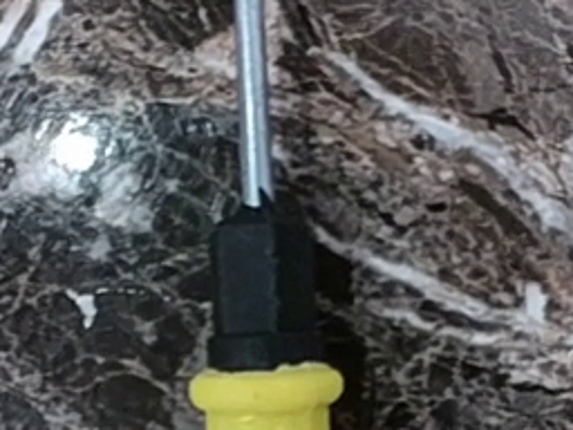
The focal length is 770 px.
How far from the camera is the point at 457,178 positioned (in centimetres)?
10.4

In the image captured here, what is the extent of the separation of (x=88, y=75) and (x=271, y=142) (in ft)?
0.099

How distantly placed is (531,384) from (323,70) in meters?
0.052

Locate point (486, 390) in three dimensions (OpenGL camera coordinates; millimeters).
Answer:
(27, -23, -99)

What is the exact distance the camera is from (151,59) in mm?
111

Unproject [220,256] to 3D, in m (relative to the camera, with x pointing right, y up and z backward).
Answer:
(-0.008, -0.005, -0.091)

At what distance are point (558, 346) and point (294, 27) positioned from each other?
5.8 centimetres

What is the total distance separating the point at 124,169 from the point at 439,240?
0.046m

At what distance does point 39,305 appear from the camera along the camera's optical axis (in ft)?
0.352

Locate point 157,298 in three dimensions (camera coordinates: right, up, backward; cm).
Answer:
(-1.8, -1.2, -10.5)

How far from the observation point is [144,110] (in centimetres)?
11.0

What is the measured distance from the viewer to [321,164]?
10.6cm

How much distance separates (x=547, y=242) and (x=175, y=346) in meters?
0.053

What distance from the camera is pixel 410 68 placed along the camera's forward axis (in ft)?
0.351

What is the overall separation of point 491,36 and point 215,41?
40 mm

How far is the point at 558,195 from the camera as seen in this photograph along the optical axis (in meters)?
0.102

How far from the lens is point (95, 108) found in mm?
111

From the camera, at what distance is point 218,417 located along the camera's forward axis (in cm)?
8.7
